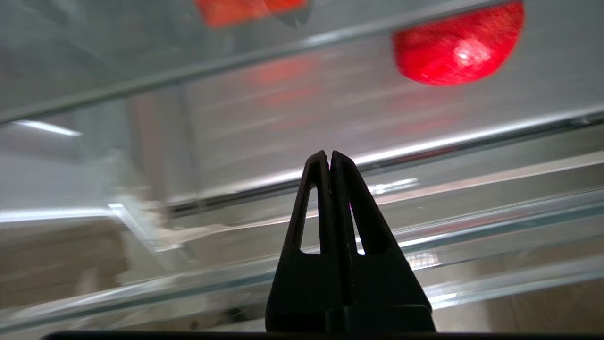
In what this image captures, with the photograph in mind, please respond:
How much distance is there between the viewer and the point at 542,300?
1.013 m

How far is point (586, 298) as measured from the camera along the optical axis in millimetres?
1004

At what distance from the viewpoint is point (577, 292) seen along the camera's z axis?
39.66 inches

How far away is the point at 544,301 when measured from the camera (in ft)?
3.324
